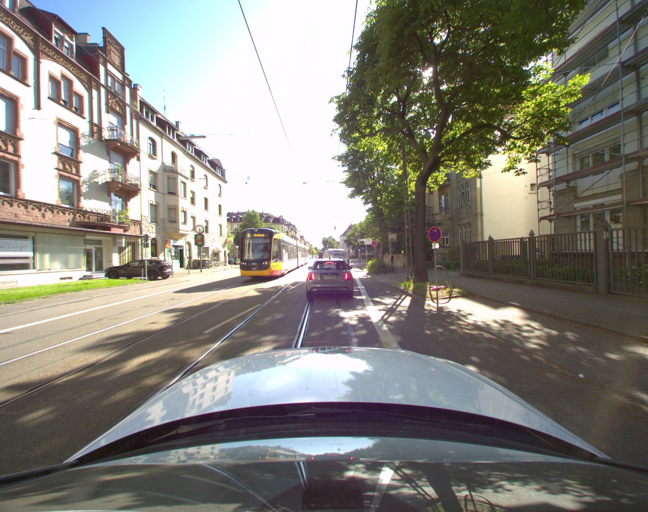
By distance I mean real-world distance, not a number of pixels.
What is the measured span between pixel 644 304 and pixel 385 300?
629 centimetres

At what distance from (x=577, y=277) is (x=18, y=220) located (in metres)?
27.4

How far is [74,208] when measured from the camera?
57.1 feet

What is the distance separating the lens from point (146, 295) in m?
11.0

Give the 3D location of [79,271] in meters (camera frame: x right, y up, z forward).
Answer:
(-17.81, -1.20, 17.35)

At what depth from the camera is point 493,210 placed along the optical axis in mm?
22408

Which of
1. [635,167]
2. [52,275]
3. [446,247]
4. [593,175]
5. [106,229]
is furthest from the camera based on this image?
[446,247]

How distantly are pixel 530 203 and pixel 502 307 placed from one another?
2175 centimetres

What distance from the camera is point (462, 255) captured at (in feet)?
48.6

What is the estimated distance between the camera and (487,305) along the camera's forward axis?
719 cm

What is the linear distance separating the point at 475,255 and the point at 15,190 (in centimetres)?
2668

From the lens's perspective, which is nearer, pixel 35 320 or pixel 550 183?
pixel 35 320

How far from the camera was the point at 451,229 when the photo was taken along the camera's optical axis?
2688 centimetres

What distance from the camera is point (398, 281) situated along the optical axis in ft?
45.5

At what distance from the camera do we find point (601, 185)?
41.5ft

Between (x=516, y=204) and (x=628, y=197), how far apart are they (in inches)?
461

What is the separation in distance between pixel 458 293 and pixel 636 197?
34.2 feet

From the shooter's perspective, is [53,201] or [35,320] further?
[53,201]

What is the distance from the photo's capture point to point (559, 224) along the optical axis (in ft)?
48.4

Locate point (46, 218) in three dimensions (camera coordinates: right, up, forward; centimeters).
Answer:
(-1794, 224, 1540)

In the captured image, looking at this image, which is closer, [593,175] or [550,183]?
[593,175]

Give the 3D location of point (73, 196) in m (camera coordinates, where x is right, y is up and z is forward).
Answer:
(-18.30, 4.14, 17.42)

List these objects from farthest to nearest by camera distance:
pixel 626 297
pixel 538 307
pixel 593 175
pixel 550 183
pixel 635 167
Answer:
pixel 550 183 > pixel 593 175 > pixel 635 167 > pixel 626 297 > pixel 538 307
